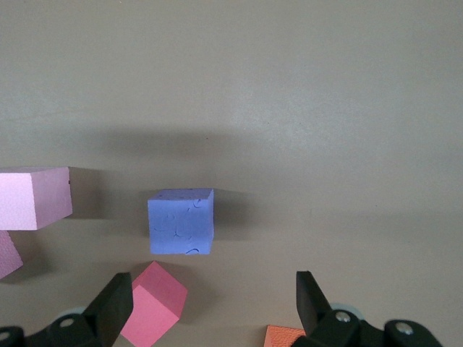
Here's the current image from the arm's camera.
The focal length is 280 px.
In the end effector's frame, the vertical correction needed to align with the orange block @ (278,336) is 165 mm down.
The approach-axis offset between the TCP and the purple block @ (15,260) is 178 mm.
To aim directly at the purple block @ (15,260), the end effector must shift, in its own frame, down.
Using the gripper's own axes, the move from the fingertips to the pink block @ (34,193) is 188 mm to the left, 27 mm up and 121 mm forward.
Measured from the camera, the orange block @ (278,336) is 350 mm away.
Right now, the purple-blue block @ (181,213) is 131 mm from the gripper tips.
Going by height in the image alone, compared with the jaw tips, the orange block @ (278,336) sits lower.
